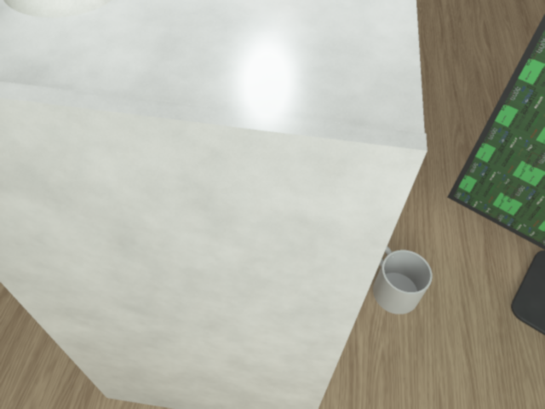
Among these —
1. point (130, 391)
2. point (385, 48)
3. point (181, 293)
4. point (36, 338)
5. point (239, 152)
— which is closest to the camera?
point (239, 152)

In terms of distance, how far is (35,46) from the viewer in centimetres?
26.7

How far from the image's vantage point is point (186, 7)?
29.4 cm

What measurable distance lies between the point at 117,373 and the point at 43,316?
173 mm

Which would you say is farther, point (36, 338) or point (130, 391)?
point (36, 338)

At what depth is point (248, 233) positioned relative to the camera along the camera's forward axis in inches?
12.13

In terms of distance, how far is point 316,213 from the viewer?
28.1 cm

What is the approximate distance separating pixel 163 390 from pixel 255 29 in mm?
537

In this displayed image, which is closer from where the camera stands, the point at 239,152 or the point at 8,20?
the point at 239,152

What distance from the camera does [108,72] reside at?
0.838 feet

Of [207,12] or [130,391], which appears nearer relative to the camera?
[207,12]

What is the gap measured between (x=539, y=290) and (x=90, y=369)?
2.478ft

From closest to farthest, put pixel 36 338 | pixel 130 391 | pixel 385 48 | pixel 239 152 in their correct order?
pixel 239 152
pixel 385 48
pixel 130 391
pixel 36 338

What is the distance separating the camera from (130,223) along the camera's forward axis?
32.0cm

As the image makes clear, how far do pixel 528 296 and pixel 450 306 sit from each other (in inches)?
5.61

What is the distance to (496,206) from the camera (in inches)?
31.87

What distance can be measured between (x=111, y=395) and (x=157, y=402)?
0.241ft

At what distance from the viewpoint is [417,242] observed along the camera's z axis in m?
0.93

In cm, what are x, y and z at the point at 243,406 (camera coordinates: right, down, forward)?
(-3.9, 28.0, 66.6)

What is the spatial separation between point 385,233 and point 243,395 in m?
0.42

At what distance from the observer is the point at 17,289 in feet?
1.44

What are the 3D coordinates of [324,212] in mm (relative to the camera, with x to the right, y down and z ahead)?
(30, 5, 279)

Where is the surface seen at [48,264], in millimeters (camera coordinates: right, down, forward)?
(-180, 48, 388)
